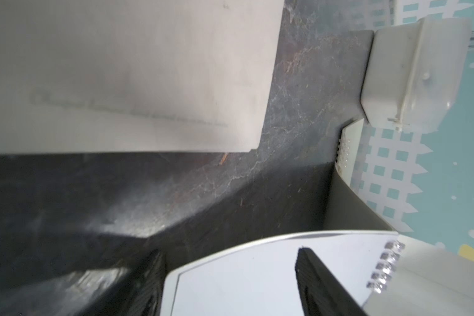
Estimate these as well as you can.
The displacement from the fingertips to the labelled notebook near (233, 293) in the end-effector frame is 4 millimetres to the right, 45 millimetres down and 13 millimetres forward.
